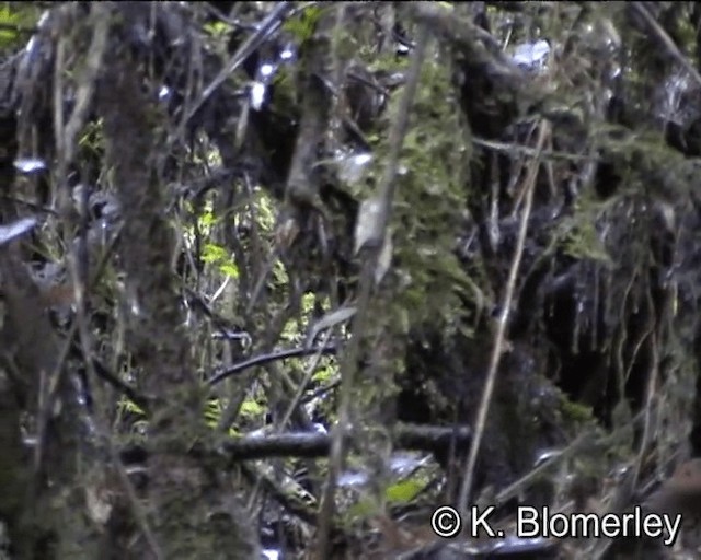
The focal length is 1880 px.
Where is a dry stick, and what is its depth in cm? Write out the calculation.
Pixel: (501, 330)
Edge pixels: (464, 517), (543, 120)
Span in the image = √((543 − 464)² + (517 − 120)²) = 405 px
Actual span ≈ 58.0 cm
Distance from the camera = focal length × actual span ÷ span in the image = 1880 × 58.0 ÷ 405 = 269.2 cm
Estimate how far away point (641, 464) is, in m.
2.911
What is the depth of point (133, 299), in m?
2.896
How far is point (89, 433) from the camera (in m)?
2.997
